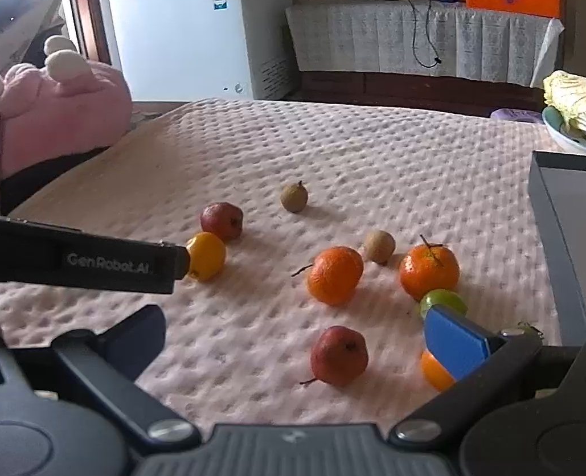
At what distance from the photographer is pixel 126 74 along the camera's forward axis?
207.8 centimetres

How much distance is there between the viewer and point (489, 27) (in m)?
1.41

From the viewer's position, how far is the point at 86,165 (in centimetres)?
49.9

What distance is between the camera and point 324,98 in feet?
6.49

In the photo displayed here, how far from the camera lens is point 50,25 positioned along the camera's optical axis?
109.0cm

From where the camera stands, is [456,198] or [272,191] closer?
[456,198]

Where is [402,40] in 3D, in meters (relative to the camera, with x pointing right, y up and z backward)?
(0.470, 0.839, -1.624)

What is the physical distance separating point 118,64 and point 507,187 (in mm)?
2320

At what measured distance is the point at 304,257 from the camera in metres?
0.33

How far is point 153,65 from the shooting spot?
6.494 ft

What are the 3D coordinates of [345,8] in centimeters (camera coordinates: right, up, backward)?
(23.1, 100.1, -165.2)

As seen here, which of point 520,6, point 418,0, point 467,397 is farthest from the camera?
point 418,0

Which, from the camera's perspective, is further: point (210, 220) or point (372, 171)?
point (372, 171)

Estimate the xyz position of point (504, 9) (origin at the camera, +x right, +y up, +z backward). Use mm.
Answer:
(864, 910, -1372)

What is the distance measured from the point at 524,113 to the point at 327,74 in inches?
36.37

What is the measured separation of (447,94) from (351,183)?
149.5 cm

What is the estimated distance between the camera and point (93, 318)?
0.29m

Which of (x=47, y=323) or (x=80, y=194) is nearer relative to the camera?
(x=47, y=323)

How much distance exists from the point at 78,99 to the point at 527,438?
1.869 feet

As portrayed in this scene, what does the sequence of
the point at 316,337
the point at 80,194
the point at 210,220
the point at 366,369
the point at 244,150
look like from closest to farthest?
the point at 366,369, the point at 316,337, the point at 210,220, the point at 80,194, the point at 244,150

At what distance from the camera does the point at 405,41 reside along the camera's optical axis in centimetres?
162.1

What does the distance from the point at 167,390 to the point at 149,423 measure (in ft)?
0.62

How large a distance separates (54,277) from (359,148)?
40.0cm
